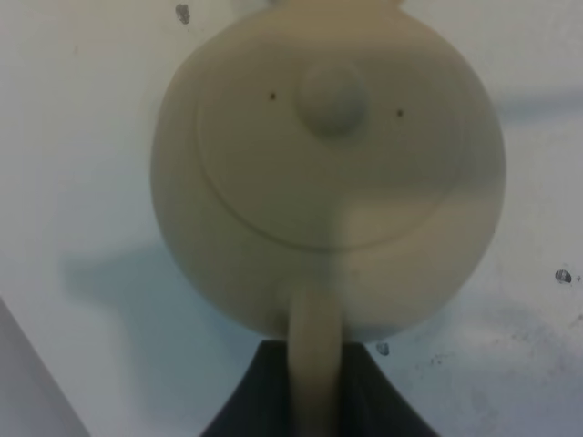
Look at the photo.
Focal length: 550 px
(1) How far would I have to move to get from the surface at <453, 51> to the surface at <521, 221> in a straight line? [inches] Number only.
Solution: 3
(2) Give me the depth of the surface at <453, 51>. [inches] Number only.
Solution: 8
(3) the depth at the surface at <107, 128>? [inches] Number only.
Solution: 10
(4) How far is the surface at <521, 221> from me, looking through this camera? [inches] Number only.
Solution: 8
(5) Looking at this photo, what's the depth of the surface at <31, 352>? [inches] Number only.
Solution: 12
